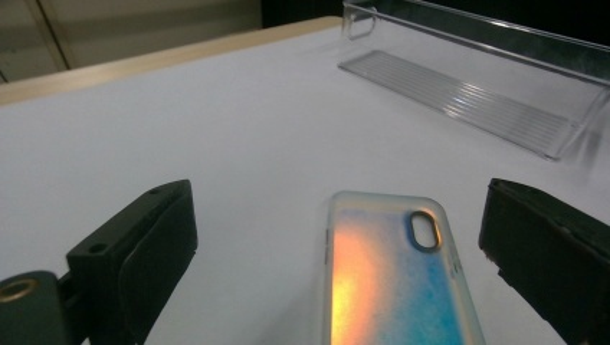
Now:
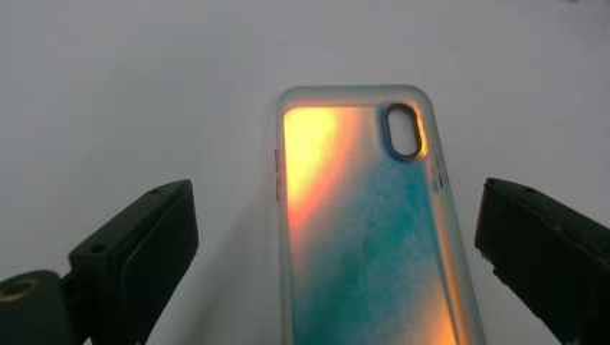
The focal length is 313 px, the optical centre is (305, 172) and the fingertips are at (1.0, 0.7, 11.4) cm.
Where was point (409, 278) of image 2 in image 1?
[431, 341]
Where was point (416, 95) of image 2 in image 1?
[433, 205]
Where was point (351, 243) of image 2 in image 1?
[381, 305]
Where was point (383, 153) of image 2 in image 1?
[408, 243]
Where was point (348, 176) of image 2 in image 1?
[380, 257]
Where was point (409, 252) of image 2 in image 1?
[431, 320]
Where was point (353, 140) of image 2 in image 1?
[385, 232]
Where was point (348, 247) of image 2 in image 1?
[379, 309]
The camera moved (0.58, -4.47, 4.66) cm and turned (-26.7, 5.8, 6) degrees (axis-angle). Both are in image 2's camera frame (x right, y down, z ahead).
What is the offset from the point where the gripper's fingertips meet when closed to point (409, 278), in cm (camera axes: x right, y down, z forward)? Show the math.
In image 1: (431, 341)
Lens distortion: small
Corrected for the turn = (431, 341) rotated by (26.7, -5.8, -6) degrees = (391, 169)
Disparity in y = 169 - 278 = -109 px
Pixels from centre = 169 - 172 = -3 px
Depth = (focal length * move down - pixels from centre * move ahead) / disparity = (313 * (-4.47) - (-3) * 4.66) / (-109) = (-1399.11 - (-13.98)) / (-109) = -1385.13 / (-109) = 12.7 cm
Right of the camera = (x - centre x) * depth / focal length = (409 - 305) * 12.7 / 313 = 4.2 cm
Down from the camera = (y - centre y) * depth / focal length = (278 - 172) * 12.7 / 313 = 4.3 cm
Offset = (right, down, depth) - fingertips = (4.2, 4.3, 12.7) - (1.0, 0.7, 11.4) = (3.2, 3.6, 1.3) cm
Between the fingers? no
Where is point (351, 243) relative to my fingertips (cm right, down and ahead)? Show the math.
In image 1: (381, 305)
Lens distortion: small
Corrected for the turn = (381, 305) rotated by (26.7, -5.8, -6) degrees = (348, 145)
Disparity in y = 145 - 243 = -98 px
Pixels from centre = 145 - 172 = -27 px
Depth = (focal length * move down - pixels from centre * move ahead) / disparity = (313 * (-4.47) - (-27) * 4.66) / (-98) = (-1399.11 - (-125.82)) / (-98) = -1273.29 / (-98) = 13.0 cm
Right of the camera = (x - centre x) * depth / focal length = (351 - 305) * 13.0 / 313 = 1.9 cm
Down from the camera = (y - centre y) * depth / focal length = (243 - 172) * 13.0 / 313 = 2.9 cm
Offset = (right, down, depth) - fingertips = (1.9, 2.9, 13.0) - (1.0, 0.7, 11.4) = (0.9, 2.2, 1.6) cm
Between the fingers? no
